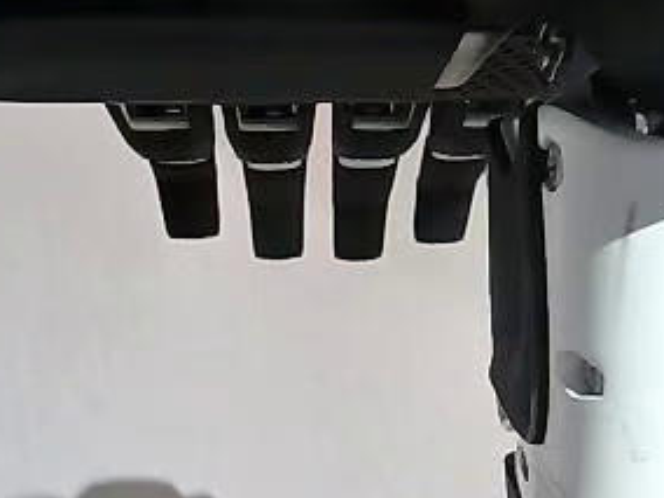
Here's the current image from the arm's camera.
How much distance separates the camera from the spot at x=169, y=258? Its depth is about 744 mm.
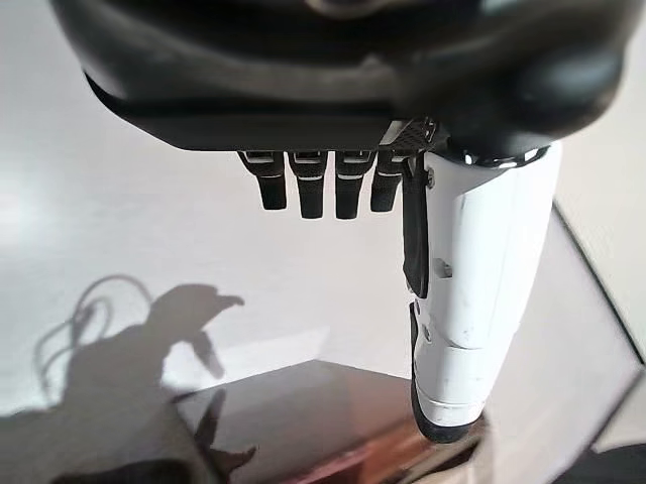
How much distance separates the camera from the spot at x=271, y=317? Its depth is about 620 mm.
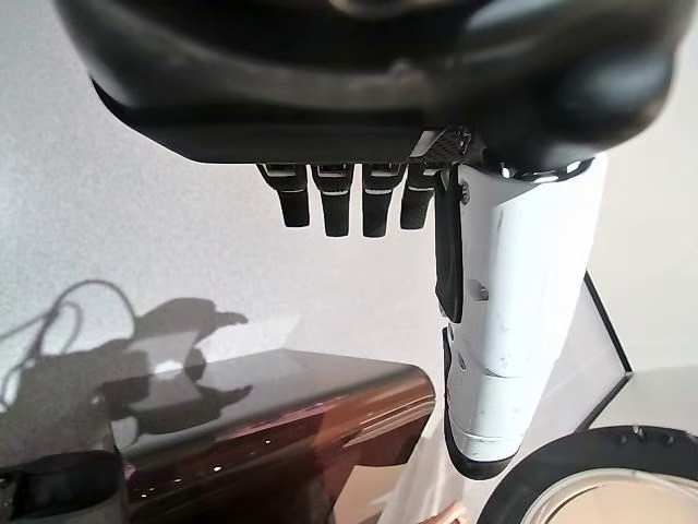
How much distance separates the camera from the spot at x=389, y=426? Its depth is about 314 mm.
